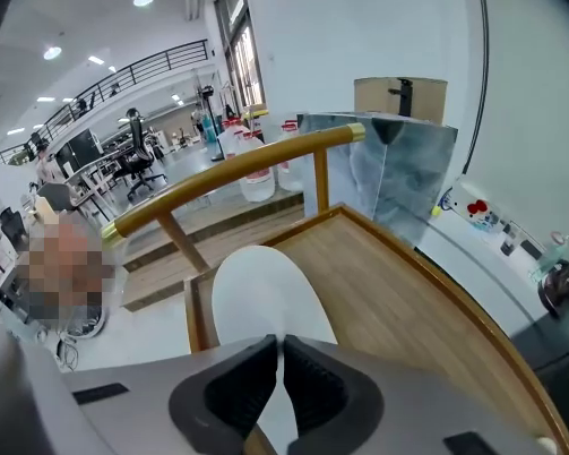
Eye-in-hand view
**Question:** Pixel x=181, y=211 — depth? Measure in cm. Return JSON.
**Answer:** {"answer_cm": 151.5}

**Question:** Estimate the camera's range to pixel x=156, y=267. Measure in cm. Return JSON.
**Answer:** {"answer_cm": 107.4}

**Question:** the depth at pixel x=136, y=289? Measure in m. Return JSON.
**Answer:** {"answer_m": 0.933}

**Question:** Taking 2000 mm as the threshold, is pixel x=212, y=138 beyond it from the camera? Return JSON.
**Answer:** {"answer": true}

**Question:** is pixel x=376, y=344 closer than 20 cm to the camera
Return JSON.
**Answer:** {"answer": true}

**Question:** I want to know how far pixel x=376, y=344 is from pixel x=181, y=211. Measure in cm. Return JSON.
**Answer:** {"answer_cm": 178.3}

